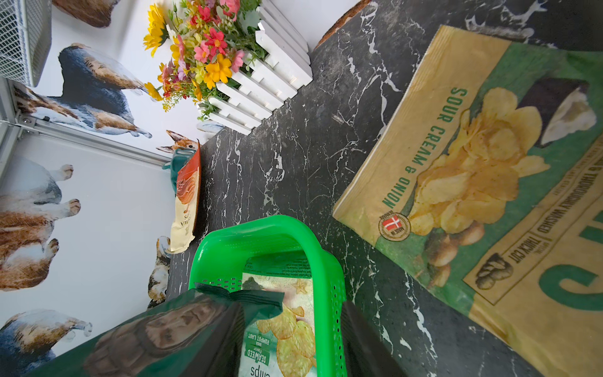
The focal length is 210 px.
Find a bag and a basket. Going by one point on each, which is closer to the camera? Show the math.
Bag: pixel (472, 195), depth ≈ 17.7 cm
Basket: pixel (273, 234), depth ≈ 25.6 cm
Comparison: 17.7 < 25.6
Closer to the camera: bag
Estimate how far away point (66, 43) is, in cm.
40.8
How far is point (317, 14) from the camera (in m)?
0.37
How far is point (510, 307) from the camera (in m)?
0.13
